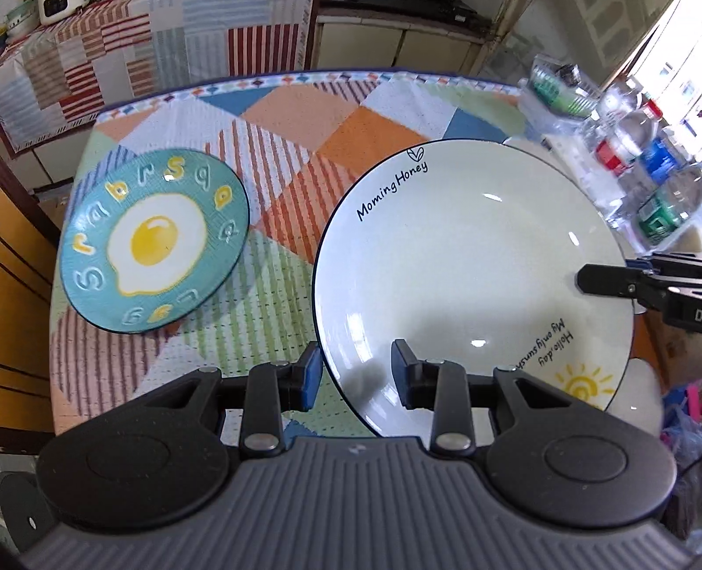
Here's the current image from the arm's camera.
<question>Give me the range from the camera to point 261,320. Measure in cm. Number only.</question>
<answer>26.6</answer>
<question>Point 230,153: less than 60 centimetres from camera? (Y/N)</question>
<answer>Y</answer>
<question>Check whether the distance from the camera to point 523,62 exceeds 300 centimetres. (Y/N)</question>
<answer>N</answer>
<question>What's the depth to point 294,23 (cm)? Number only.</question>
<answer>88.0</answer>
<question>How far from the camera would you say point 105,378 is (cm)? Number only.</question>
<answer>21.2</answer>
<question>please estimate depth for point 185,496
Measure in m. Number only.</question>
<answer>0.041</answer>
